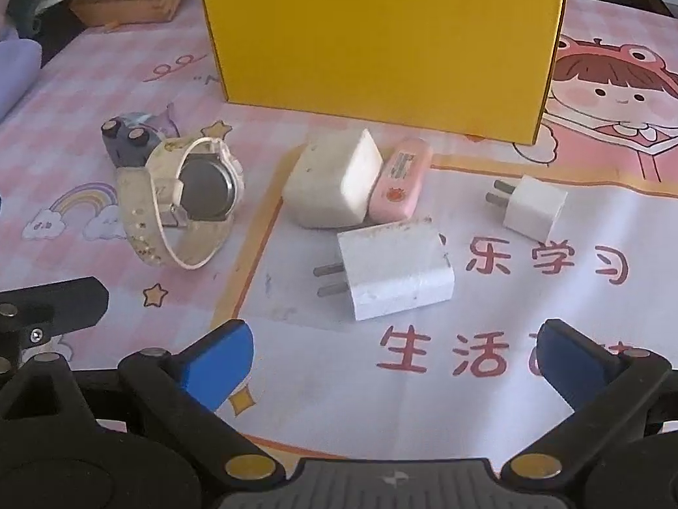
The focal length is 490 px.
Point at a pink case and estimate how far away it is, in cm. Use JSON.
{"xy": [402, 180], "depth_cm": 28.3}
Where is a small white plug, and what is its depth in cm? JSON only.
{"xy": [533, 206], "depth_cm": 26.3}
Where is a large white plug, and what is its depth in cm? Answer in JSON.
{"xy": [396, 272], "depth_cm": 23.0}
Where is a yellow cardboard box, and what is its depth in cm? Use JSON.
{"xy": [383, 50], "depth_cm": 30.2}
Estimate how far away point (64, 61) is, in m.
0.447
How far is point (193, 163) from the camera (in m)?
0.261
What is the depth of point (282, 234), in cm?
28.0
